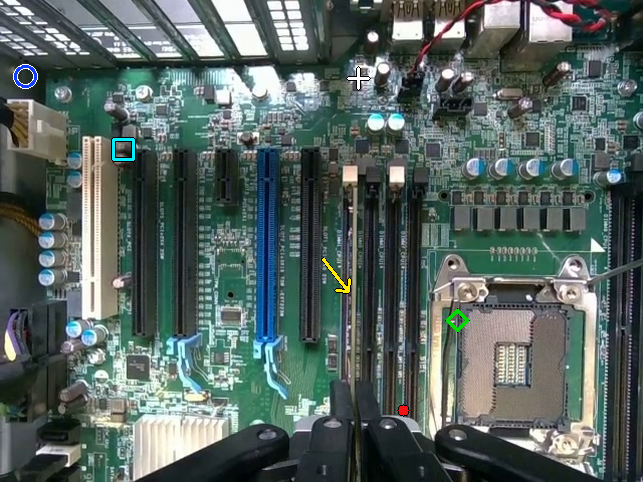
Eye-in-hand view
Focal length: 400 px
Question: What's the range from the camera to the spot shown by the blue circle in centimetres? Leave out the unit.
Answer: 19.3

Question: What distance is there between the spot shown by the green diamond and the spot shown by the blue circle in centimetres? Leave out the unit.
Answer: 24.2

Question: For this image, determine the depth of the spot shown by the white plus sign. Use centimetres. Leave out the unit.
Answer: 19.0

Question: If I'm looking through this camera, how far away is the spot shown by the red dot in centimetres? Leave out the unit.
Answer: 18.8

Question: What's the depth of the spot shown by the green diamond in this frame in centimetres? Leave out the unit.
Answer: 18.7

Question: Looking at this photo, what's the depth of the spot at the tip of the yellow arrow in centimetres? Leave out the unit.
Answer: 19.1

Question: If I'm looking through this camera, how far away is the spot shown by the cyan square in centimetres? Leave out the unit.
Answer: 18.6

